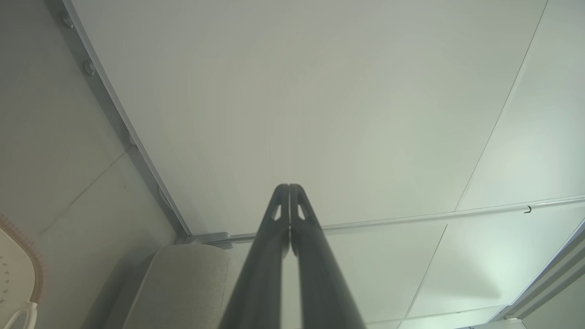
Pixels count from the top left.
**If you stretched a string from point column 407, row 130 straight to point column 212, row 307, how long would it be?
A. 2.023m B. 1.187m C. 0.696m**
C

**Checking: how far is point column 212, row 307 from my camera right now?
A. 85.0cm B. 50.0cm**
B

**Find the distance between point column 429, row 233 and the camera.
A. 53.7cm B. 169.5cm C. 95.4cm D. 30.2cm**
C

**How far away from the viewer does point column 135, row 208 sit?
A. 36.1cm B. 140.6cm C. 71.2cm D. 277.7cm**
C

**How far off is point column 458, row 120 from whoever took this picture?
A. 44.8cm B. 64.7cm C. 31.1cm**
B

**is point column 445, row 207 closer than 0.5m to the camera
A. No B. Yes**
A

